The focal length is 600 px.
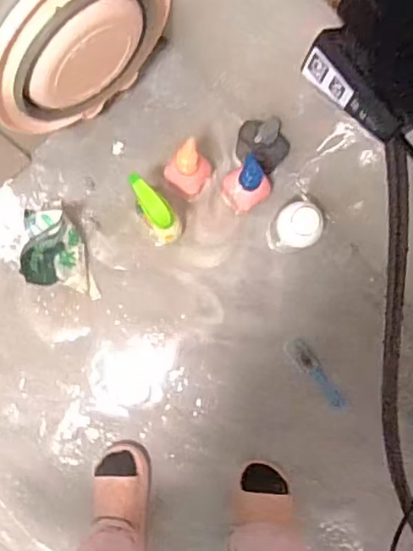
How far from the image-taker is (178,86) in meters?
1.099

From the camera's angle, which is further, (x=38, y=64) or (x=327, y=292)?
(x=327, y=292)

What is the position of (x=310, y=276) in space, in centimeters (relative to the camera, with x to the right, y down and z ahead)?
(18.9, 0.4, 110.7)

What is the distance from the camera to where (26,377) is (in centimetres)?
109.5

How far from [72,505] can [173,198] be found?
60.4cm

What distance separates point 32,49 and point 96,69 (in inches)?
5.52

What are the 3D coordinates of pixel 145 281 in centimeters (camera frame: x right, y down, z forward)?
(-11.2, 1.1, 110.8)

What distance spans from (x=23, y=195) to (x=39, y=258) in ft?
0.523

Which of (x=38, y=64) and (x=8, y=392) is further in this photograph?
(x=8, y=392)

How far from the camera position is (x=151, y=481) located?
1.075 m

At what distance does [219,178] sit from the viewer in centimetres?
108.8

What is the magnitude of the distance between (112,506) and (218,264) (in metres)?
0.474

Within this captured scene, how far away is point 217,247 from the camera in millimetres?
1115

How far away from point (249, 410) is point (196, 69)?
0.618 meters

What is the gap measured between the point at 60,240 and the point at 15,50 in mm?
334

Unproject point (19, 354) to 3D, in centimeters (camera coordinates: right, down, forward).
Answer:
(-34.9, 14.8, 109.6)

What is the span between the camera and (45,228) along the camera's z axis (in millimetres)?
978

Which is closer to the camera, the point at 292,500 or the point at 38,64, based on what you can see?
the point at 38,64

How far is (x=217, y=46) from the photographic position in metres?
1.068

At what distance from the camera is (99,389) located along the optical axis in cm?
109.5

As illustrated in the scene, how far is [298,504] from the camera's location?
1.066m
